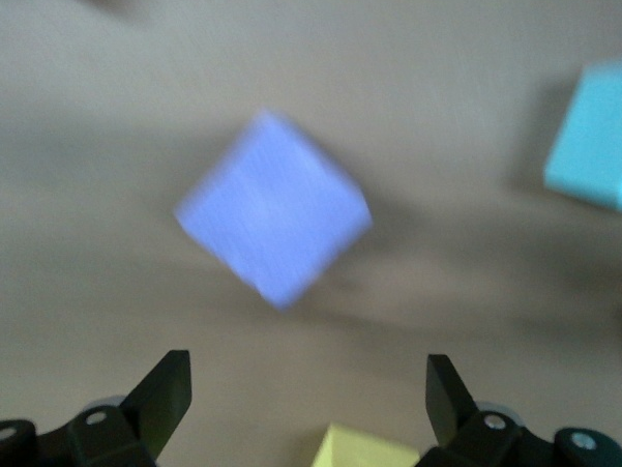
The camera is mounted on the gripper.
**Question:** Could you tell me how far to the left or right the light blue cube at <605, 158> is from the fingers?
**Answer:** right: 12.7 centimetres

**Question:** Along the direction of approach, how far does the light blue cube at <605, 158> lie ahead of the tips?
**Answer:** around 1.5 centimetres

